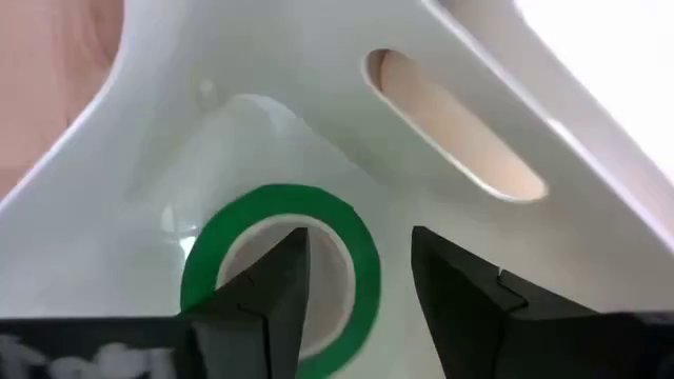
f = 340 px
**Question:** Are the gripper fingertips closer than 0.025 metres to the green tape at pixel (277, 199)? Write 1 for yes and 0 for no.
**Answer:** 0

